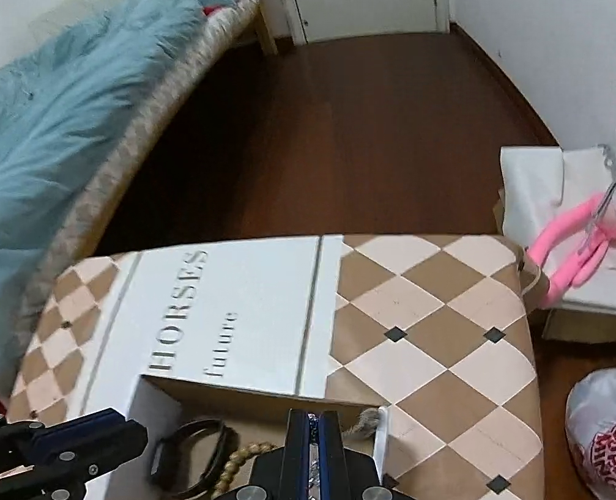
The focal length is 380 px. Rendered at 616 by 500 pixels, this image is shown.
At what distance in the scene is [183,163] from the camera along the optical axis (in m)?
1.41

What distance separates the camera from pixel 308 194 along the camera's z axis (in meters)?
1.13

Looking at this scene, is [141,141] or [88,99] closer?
[88,99]

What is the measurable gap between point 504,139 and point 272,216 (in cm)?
83.5

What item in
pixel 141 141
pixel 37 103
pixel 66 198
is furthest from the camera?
pixel 37 103

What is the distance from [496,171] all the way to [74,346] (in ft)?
3.77

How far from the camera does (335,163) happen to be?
47.28 inches

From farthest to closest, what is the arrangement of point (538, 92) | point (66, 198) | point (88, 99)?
point (538, 92) → point (88, 99) → point (66, 198)

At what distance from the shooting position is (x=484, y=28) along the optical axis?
141.2 centimetres

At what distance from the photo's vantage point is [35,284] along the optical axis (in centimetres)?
47.8

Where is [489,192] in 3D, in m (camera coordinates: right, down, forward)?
(0.518, -0.187, 1.003)

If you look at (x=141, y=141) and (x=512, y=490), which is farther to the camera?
(x=141, y=141)

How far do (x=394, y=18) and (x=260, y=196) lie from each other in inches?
61.49

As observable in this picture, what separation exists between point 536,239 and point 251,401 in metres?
0.60

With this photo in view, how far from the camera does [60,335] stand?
0.38 metres

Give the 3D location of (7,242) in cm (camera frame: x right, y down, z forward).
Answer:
(-43.1, -3.6, 42.1)

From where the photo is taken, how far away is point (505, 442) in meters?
0.22

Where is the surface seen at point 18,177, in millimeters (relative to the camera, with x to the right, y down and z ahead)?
(-454, -142, 464)

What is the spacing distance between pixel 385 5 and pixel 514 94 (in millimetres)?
1057

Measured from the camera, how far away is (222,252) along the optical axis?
1.305ft

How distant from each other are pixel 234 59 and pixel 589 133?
1971mm

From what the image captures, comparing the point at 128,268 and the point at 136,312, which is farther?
the point at 128,268

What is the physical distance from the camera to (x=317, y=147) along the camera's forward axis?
127.9 centimetres
